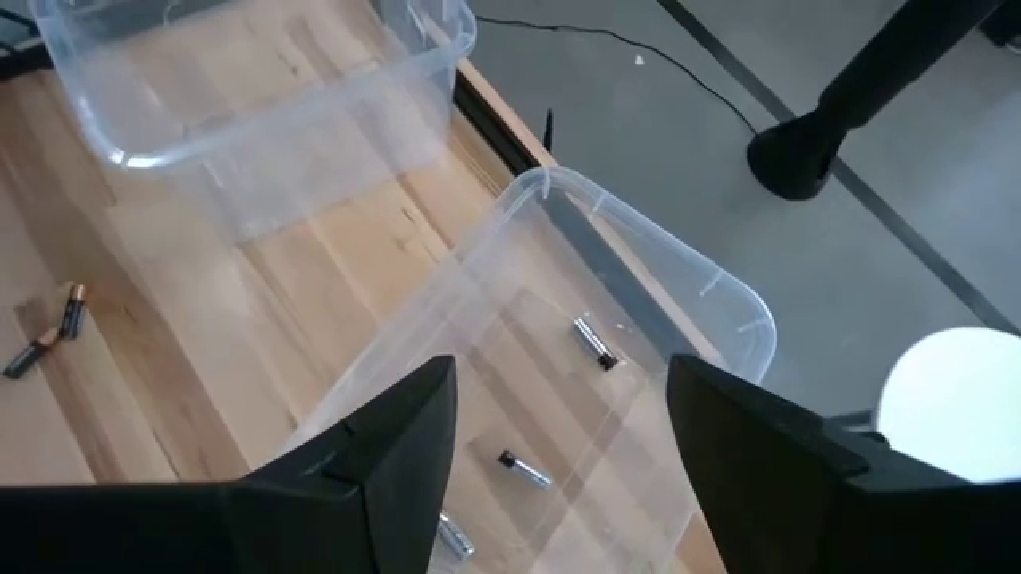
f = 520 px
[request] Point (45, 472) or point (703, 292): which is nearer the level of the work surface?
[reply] It's point (45, 472).
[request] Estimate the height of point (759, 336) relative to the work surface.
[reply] Its height is 14.3 centimetres.
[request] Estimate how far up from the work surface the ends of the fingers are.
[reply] The drop is 32.0 centimetres.
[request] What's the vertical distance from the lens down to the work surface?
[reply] The camera is at 42.6 centimetres.
